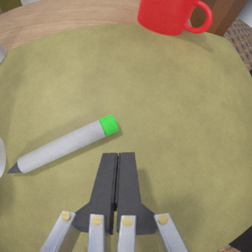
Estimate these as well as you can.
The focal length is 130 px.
How much distance separates the camera from the marker at pixel (66, 144)?
[a] 0.050 metres [b] 0.107 metres

b

Which sits in front relative to the camera, the surface at (60, 13) or the mug at pixel (171, 16)?
[a] the mug at pixel (171, 16) [b] the surface at (60, 13)

a

how far away is the surface at (229, 73) from the camera in this shot
[a] 0.566 metres [b] 0.170 metres [c] 0.093 metres [d] 0.310 metres

b

Which lies at the greater depth: the surface at (184, 166) or the surface at (27, 18)?
[a] the surface at (27, 18) [b] the surface at (184, 166)

a

What distance is the surface at (44, 84) from the camera at?
[a] 0.055 metres [b] 0.087 metres [c] 0.139 metres

c

Range to the surface at (235, 140)?
[a] 0.095 metres [b] 0.137 metres [c] 0.046 metres [d] 0.066 metres

b

Distance of the surface at (60, 63) from the lens?
[a] 0.149 metres [b] 0.301 metres [c] 0.036 metres [d] 0.074 metres

a

